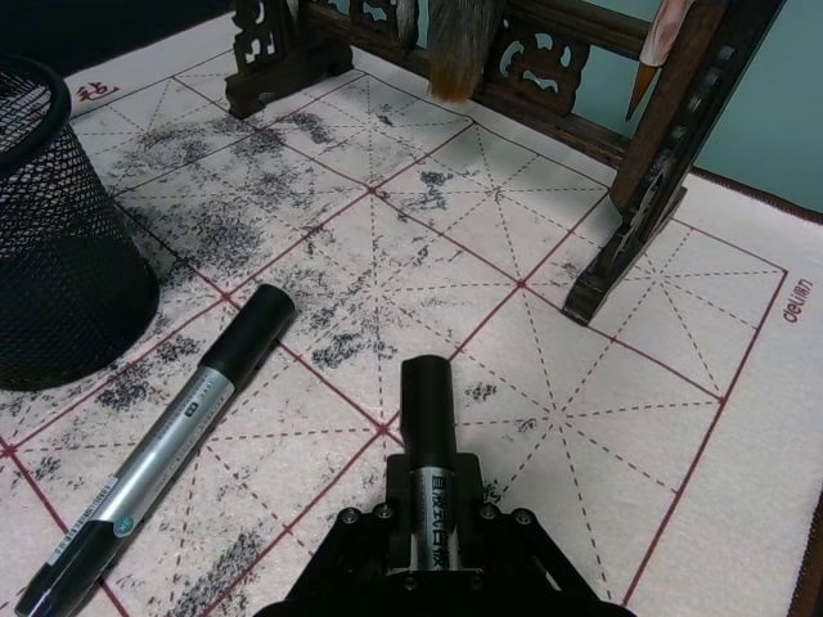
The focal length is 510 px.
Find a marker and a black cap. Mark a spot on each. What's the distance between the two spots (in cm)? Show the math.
Marker: at (58, 588), depth ≈ 15.3 cm
Black cap: at (235, 354), depth ≈ 20.5 cm
Offset in the image plane ≈ 7.6 cm
Depth offset = 20.5 - 15.3 = 5.2 cm
Straight-line distance = √(offset in the image plane² + depth offset²) = √(7.6² + 5.2²) = 9.2 cm
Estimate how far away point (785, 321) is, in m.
0.240
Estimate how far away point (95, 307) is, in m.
0.201
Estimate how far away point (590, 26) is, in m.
0.203
